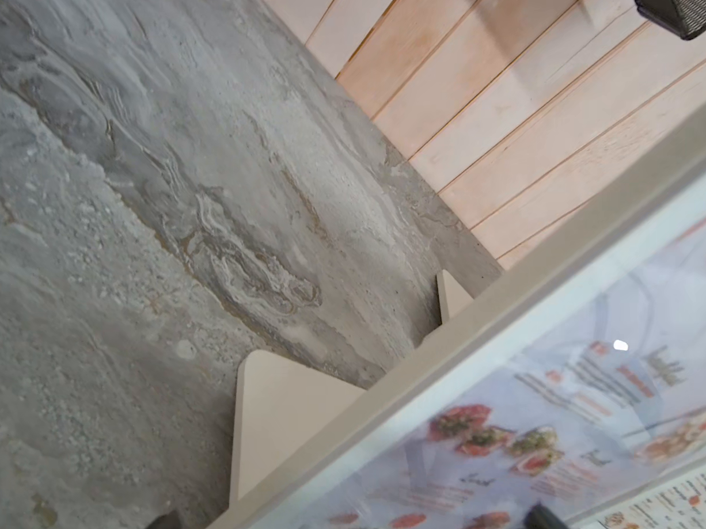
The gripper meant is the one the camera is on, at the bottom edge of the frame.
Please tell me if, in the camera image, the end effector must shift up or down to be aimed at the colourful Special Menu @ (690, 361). up
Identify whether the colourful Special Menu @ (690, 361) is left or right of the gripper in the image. right
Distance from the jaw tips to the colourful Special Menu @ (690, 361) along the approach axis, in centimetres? 2.9
